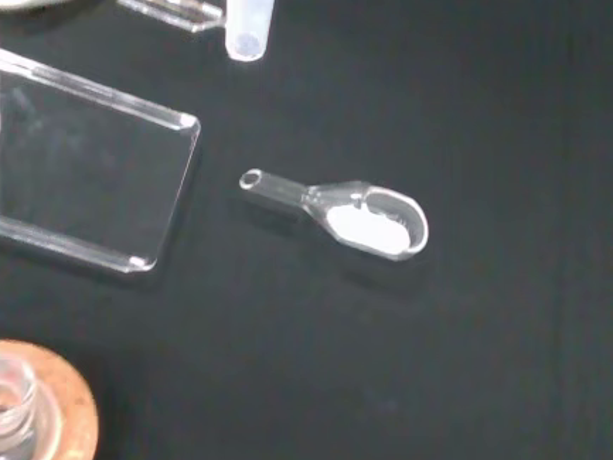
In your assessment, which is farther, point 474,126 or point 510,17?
point 510,17

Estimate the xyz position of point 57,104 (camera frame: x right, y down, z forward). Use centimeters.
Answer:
(-12.9, -6.6, 45.7)

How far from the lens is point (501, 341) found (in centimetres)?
47.8

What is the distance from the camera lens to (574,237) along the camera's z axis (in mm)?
525

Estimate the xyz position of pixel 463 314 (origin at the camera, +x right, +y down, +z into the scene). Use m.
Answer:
(0.087, 0.047, 0.478)

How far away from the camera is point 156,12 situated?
0.501 meters

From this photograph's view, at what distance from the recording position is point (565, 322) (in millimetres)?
496

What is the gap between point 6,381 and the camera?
314 millimetres

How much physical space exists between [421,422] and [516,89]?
0.239m

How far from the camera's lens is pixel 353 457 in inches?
16.70

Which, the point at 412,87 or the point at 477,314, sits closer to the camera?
the point at 477,314

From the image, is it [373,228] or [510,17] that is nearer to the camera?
[373,228]

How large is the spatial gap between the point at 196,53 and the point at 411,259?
0.559ft

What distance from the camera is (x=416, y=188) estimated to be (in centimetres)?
50.5

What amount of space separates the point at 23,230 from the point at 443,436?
23.3 centimetres

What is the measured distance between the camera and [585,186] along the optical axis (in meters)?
0.545

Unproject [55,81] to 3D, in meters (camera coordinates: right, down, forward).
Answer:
(-0.131, -0.078, 0.462)

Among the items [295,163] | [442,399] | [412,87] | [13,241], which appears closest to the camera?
[13,241]

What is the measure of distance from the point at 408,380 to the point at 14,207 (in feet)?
0.705

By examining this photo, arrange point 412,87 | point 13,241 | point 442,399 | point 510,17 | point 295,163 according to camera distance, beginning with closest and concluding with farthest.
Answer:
point 13,241 → point 442,399 → point 295,163 → point 412,87 → point 510,17

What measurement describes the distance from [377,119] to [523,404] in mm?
185

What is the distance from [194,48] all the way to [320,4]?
93mm

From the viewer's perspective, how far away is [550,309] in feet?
1.629
